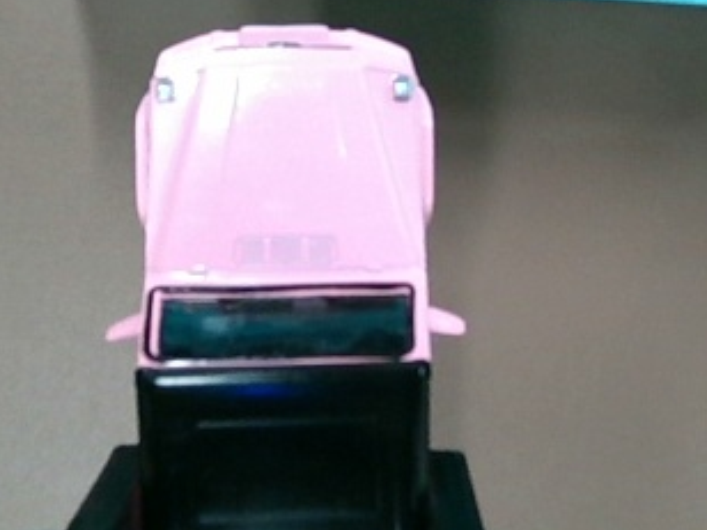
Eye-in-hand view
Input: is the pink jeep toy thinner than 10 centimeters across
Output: Yes
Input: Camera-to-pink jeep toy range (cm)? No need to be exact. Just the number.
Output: 15
